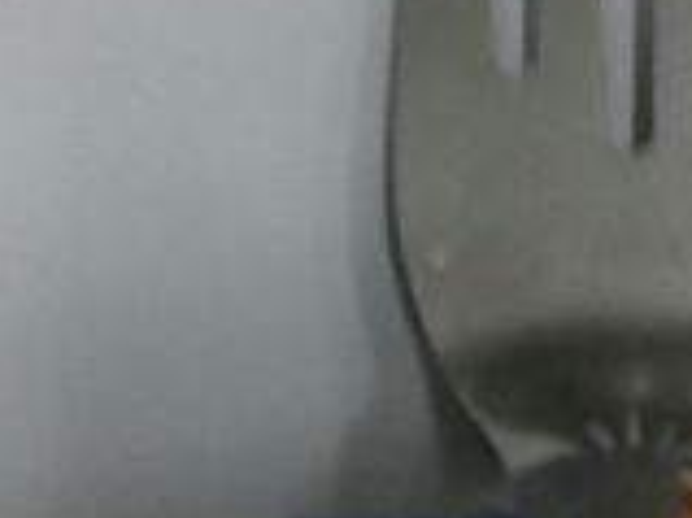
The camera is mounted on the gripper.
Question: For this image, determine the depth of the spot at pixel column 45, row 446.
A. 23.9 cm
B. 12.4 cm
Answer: B

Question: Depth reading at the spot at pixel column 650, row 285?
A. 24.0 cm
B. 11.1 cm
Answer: B

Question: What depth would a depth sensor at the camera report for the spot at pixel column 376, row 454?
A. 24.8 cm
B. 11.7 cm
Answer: B

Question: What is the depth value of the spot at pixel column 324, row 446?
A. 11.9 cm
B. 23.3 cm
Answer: A

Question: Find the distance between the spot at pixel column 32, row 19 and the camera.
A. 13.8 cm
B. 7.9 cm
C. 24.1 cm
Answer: A

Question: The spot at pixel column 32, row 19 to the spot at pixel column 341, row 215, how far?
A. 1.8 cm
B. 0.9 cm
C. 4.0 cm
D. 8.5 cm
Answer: C

